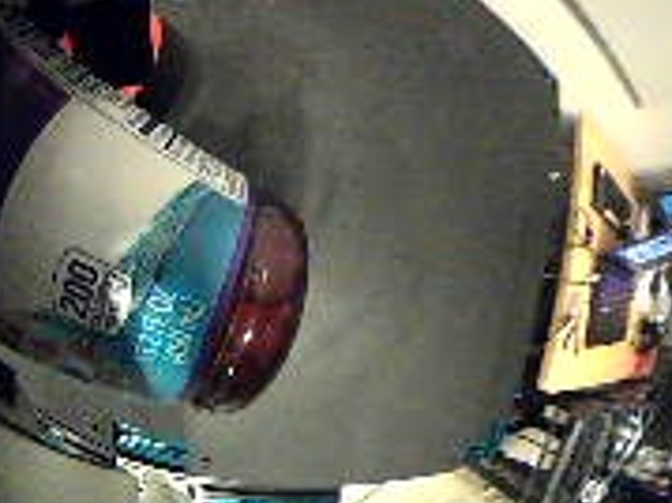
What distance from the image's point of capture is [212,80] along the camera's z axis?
0.297 meters

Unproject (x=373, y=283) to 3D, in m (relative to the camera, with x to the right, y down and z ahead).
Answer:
(0.045, 0.040, 0.352)

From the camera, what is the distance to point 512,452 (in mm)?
1298

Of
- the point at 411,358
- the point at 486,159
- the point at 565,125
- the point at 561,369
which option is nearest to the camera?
the point at 411,358

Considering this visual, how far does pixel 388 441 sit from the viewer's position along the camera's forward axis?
1.158ft

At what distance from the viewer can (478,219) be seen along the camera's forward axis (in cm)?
40.2

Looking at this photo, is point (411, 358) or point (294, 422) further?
point (411, 358)

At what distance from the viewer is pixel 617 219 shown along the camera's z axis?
0.553 m

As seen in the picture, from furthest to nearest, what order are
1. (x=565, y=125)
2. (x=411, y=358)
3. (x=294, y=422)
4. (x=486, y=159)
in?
(x=565, y=125) > (x=486, y=159) > (x=411, y=358) > (x=294, y=422)

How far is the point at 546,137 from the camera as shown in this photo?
0.468m

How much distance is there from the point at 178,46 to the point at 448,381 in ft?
1.859

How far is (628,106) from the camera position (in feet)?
1.513

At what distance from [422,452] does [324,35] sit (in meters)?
0.609

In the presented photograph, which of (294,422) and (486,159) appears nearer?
(294,422)

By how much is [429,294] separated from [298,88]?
0.317 metres

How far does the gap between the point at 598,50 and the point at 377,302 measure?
30.03 inches

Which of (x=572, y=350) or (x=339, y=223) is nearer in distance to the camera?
(x=339, y=223)

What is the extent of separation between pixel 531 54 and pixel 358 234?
618mm

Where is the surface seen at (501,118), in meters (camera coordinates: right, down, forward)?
(0.290, -0.243, 0.428)

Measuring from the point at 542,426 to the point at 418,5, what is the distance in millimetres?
1876

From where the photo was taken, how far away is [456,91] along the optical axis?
0.399 m

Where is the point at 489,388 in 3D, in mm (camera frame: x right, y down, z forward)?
(238, 233, 404)

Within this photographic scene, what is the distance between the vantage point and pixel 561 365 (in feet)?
1.605
